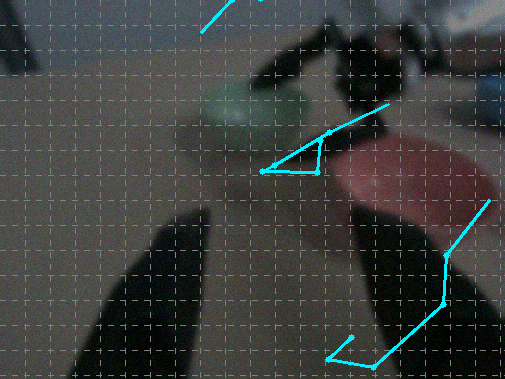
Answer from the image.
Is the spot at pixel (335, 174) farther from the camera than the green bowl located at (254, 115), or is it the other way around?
green bowl located at (254, 115)
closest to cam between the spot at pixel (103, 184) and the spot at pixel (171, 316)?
spot at pixel (171, 316)
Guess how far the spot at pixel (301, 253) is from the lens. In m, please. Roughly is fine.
0.26
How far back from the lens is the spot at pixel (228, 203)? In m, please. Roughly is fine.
0.31
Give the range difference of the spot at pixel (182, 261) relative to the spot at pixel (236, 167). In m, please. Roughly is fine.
-0.28
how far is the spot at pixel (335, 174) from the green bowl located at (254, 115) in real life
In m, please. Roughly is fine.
0.17
